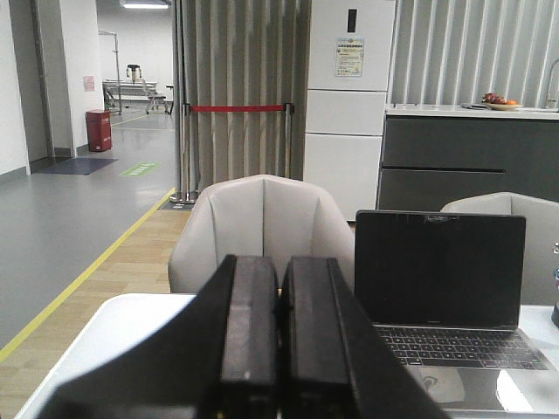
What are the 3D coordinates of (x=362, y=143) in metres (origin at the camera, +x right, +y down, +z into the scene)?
(0.627, -0.352, 3.248)

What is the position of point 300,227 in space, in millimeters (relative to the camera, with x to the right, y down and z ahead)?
(54, 99, 1129)

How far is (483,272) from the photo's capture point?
76.7 centimetres

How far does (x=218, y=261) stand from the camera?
3.630 feet

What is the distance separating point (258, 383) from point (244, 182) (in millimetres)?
1099

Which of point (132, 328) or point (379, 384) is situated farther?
point (132, 328)

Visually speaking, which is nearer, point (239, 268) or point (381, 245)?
point (239, 268)

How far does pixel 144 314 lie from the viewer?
799 mm

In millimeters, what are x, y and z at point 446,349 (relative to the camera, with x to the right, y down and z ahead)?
(274, 263, 710)

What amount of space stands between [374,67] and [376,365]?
10.585 feet

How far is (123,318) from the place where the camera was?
0.79 metres

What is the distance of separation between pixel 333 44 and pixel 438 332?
2.66m

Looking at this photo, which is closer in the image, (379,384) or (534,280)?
(379,384)

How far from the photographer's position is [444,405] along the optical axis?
59.2 centimetres

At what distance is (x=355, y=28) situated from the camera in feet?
9.96

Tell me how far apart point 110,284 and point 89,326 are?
1.86 meters

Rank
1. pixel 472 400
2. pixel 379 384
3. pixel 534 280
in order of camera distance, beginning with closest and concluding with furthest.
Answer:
pixel 379 384 → pixel 472 400 → pixel 534 280

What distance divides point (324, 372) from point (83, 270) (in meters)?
2.81

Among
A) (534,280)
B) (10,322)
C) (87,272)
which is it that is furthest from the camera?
(87,272)

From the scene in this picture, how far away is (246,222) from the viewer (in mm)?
1126

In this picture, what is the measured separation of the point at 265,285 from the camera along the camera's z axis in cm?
10.0

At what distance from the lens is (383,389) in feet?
0.23

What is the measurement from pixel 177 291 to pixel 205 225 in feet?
0.57
